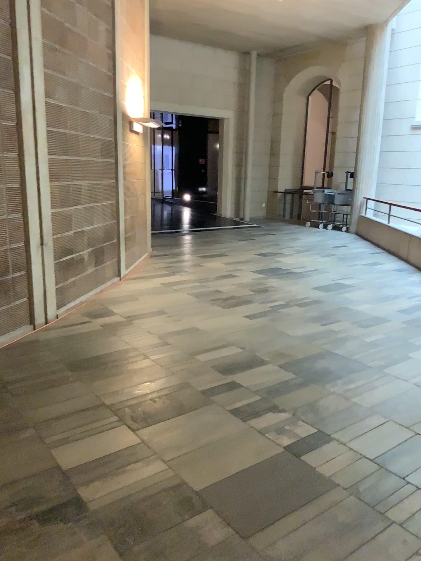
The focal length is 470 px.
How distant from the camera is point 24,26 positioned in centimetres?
386

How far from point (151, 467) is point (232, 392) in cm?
96

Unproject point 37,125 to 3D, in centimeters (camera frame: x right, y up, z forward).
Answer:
(-153, 135, 410)

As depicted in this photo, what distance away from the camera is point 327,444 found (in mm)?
2605

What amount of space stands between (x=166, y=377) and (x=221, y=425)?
75 cm

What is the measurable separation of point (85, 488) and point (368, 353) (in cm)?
261

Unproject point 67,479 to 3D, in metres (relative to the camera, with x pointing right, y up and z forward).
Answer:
(-0.70, -0.98, 2.28)

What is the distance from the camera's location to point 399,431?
2.74m

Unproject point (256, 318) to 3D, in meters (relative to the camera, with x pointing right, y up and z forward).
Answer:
(0.46, -0.40, 4.80)

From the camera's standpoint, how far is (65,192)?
472cm

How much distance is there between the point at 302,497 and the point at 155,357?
1.85 meters

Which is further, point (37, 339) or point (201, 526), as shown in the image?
point (37, 339)

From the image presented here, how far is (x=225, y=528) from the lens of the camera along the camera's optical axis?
1986 mm

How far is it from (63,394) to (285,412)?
4.80ft

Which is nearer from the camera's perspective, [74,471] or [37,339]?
[74,471]

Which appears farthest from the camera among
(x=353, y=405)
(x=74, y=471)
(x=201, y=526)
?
(x=353, y=405)

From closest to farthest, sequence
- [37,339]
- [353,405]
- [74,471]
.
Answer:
1. [74,471]
2. [353,405]
3. [37,339]

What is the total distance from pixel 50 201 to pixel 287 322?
257 centimetres

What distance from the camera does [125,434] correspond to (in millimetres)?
2664

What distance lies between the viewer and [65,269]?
4832 millimetres

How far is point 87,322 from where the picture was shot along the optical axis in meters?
4.59

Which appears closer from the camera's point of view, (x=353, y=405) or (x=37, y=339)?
(x=353, y=405)

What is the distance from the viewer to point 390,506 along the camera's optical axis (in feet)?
7.02
